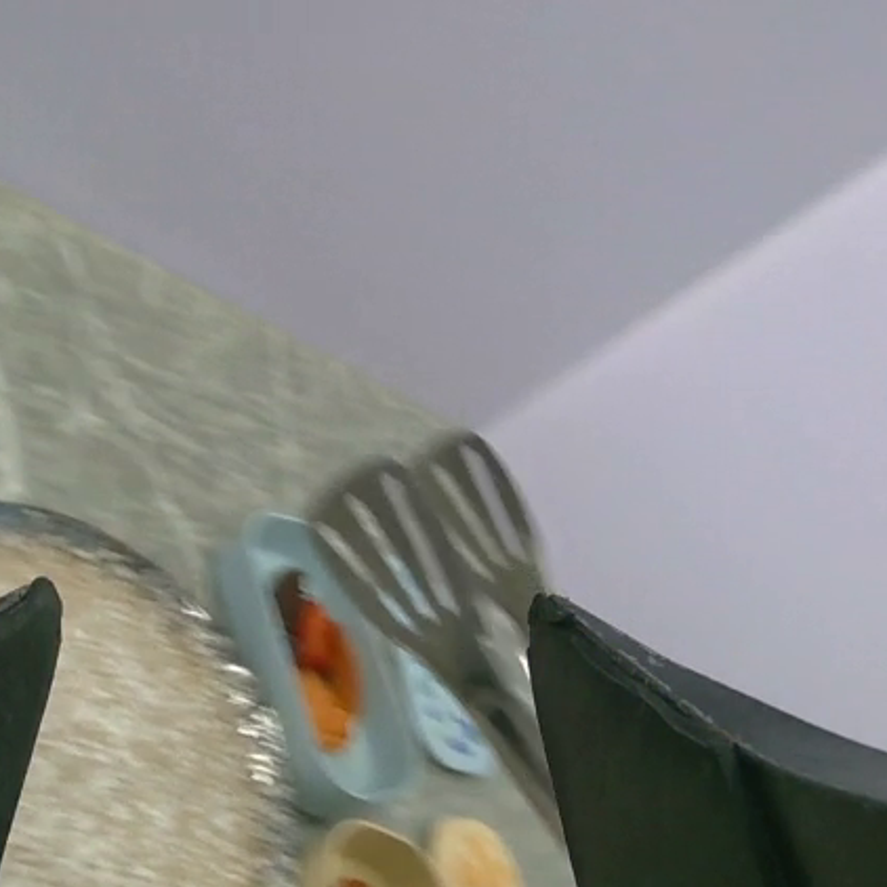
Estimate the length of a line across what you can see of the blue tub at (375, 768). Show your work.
Actual size ≈ 20.7 cm
Edges: (257, 516), (377, 803)
Size in the image = √((377 − 257)² + (803 − 516)²) = 311 px
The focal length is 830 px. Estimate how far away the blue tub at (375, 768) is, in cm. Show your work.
Distance from the camera = focal length × actual size / size in the image = 830 × 20.7 / 311 = 55.2 cm
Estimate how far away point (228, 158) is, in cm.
62.5
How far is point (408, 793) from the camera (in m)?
0.567
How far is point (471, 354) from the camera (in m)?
0.929
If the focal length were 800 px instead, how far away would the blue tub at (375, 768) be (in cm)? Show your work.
Distance from the camera = focal length × actual size / size in the image = 800 × 20.7 / 311 = 53.2 cm
